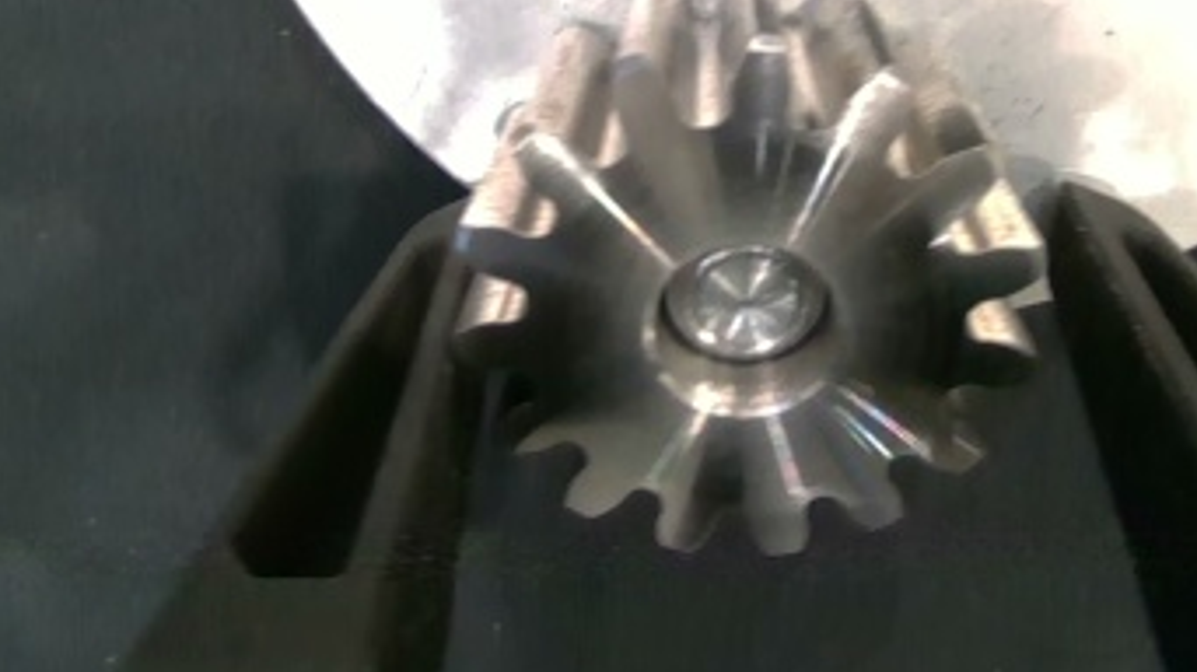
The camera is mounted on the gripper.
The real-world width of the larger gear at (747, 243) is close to 0.047 meters.
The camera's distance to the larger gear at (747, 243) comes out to 0.095 meters.
